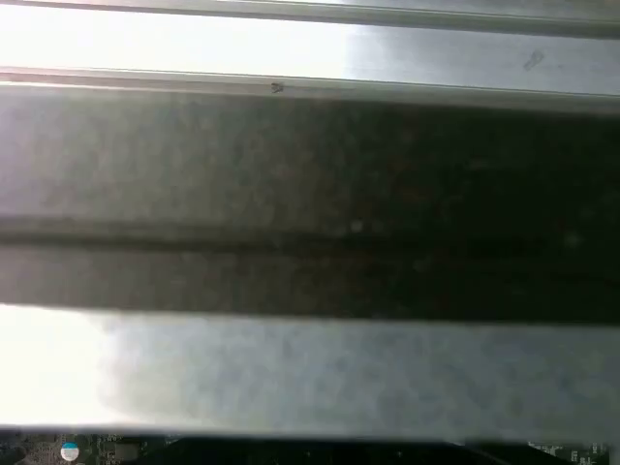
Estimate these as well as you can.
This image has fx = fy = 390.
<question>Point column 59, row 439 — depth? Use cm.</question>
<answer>Point column 59, row 439 sits about 16.5 centimetres away.</answer>
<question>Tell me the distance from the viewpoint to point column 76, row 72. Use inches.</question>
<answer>Point column 76, row 72 sits about 7.8 inches away.</answer>
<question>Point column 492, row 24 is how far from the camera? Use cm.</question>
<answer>I'd say 20.0 centimetres.</answer>
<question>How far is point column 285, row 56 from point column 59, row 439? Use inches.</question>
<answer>Around 8.2 inches, point to point.</answer>
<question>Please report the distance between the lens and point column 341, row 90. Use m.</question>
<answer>Looks like 0.211 metres.</answer>
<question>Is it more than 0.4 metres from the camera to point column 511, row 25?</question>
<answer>No</answer>
